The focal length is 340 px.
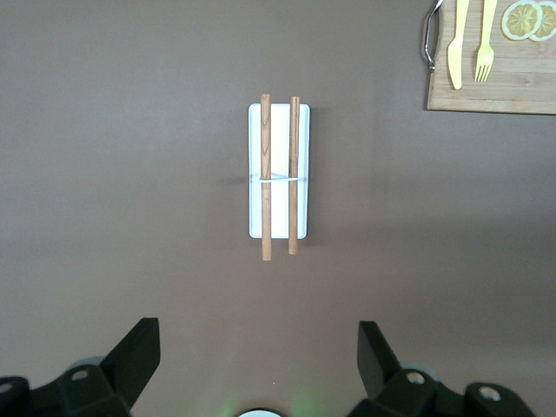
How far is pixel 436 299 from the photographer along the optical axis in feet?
2.15

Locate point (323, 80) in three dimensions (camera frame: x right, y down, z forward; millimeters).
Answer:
(74, -227, 578)

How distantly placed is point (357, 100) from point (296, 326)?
1.453 feet

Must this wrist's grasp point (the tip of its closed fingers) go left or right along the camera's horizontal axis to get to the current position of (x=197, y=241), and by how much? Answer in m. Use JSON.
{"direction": "left", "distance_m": 0.147}

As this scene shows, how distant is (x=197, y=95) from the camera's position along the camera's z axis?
1.923 feet

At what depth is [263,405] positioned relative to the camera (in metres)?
0.71

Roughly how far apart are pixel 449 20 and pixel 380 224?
35.8cm

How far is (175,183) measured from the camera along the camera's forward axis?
61.8 centimetres

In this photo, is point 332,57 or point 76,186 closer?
point 332,57

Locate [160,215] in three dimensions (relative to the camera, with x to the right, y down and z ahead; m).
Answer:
(-0.226, 0.005, 0.630)

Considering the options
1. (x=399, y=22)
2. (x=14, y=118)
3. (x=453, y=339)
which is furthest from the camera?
(x=453, y=339)

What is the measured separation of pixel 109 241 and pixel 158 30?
391 millimetres

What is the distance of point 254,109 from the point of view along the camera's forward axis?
58.2cm

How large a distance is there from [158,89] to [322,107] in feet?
0.95

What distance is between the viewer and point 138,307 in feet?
2.19

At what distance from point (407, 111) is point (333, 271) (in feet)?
1.05

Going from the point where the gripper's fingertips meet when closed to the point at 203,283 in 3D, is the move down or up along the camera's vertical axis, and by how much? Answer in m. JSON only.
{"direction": "down", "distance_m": 0.077}

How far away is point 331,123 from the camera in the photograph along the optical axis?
1.943 feet

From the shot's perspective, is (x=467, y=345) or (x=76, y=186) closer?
(x=76, y=186)

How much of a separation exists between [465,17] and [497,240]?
394mm

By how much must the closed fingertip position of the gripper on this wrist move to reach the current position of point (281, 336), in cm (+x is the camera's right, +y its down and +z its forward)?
(1.3, 18.8, 51.2)

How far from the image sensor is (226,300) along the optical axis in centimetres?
66.2

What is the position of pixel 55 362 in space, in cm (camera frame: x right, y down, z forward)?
(-47.1, 31.4, 69.7)

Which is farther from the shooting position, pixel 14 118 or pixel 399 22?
pixel 14 118

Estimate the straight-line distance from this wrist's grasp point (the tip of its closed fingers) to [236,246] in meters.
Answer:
0.48

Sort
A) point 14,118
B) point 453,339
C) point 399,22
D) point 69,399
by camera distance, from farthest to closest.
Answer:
point 453,339, point 14,118, point 399,22, point 69,399

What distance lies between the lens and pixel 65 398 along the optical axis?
9.7cm
